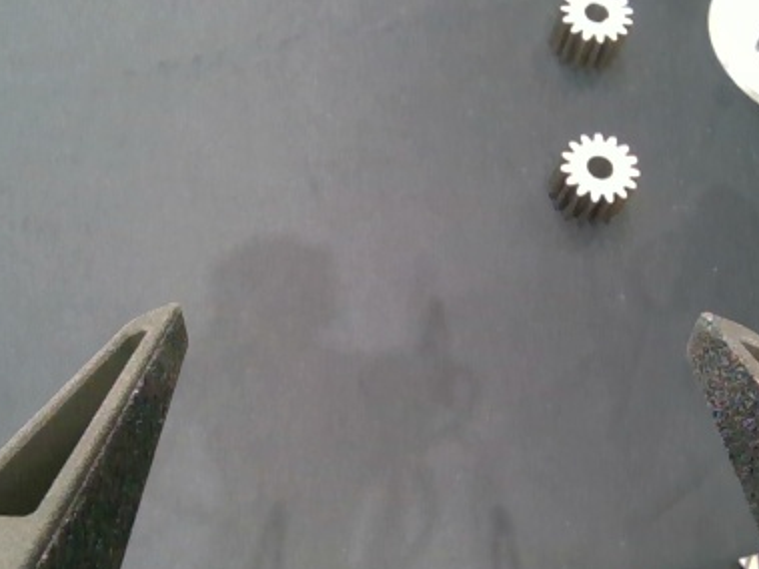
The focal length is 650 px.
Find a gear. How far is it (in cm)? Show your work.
Position in the image: (595, 177)
Edge pixels: (568, 214), (617, 144)
Apparent span = √((617 − 568)² + (214 − 144)²) = 85 px
Actual span ≈ 4.5 cm
Distance from the camera = focal length × actual span ÷ apparent span = 650 × 4.5 ÷ 85 = 34.4 cm
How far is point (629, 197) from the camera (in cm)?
36.9
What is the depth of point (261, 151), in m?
0.368
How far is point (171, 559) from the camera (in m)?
0.304
